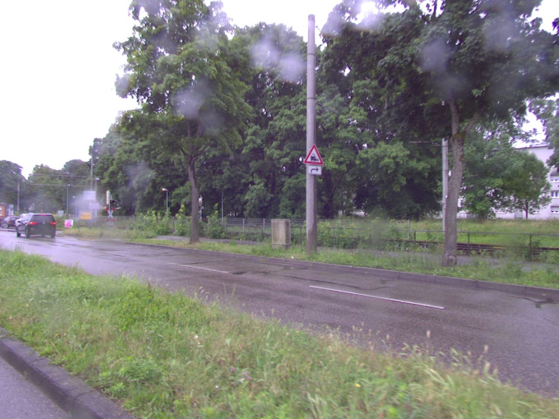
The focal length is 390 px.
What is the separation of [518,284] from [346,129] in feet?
82.9

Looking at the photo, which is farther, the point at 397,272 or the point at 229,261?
the point at 229,261

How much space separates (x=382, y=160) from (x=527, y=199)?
21.3m

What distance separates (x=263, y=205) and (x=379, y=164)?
50.9 feet

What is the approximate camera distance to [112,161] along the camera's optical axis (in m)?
59.6

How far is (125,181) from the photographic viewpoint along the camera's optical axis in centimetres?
5618

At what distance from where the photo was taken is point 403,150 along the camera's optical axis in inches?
1187

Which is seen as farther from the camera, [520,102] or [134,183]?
[134,183]

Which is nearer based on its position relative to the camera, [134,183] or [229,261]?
[229,261]

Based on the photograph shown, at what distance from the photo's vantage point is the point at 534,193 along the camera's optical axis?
40.0 metres

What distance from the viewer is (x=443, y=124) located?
11435 mm

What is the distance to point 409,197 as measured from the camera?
33.4 m

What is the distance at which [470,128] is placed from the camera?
11.1 metres

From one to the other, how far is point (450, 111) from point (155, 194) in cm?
4553

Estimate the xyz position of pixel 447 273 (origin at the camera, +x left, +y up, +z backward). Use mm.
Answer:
(-4364, -1606, -10270)

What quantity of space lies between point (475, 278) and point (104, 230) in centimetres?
2744

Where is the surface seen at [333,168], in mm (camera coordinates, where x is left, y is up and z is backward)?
(-4455, 3291, -32180)

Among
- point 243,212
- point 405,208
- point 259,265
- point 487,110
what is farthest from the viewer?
point 243,212

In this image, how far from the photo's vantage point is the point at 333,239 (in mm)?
18286

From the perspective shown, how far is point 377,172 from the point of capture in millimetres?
30942

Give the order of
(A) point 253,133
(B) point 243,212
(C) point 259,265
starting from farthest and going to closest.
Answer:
(B) point 243,212, (A) point 253,133, (C) point 259,265

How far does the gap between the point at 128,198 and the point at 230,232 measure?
44377 mm

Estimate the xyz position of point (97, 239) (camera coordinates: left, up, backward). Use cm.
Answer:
(1276, -201, -2727)
